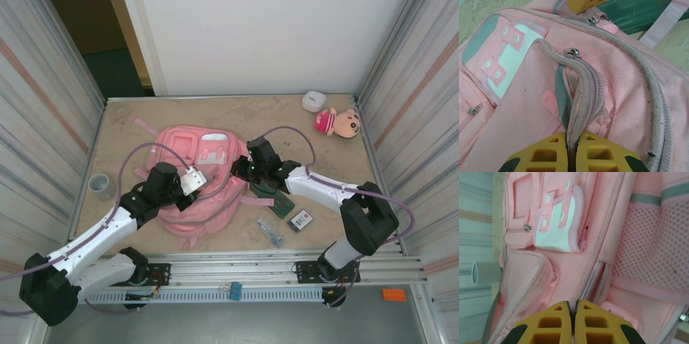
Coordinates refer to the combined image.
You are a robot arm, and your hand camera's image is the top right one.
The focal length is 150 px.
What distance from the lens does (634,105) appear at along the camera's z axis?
0.101 meters

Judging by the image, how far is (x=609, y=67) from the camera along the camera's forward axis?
12.1 cm

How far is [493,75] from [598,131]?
18.6 cm

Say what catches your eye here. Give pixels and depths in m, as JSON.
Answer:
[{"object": "student bag", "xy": [524, 107], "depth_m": 0.156}, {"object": "green case", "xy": [642, 10], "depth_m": 0.255}, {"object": "metal zip slider", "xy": [572, 51], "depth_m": 0.133}]

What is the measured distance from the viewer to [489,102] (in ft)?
0.699

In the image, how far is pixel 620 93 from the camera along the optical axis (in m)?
0.109

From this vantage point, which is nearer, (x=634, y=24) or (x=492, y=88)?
(x=492, y=88)

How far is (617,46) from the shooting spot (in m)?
0.125

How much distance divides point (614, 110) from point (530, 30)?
0.158 m

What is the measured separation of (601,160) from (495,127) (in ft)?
0.501

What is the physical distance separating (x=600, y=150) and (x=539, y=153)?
0.029 metres

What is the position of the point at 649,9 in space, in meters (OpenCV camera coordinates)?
(0.126, -0.127, 0.252)

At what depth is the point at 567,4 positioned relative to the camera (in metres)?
0.155

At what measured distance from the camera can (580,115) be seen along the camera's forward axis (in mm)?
83

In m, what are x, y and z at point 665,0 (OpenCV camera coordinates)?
(0.152, -0.143, 0.252)

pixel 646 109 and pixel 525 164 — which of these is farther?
pixel 646 109

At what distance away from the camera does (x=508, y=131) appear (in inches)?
6.46

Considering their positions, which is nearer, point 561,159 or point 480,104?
point 561,159
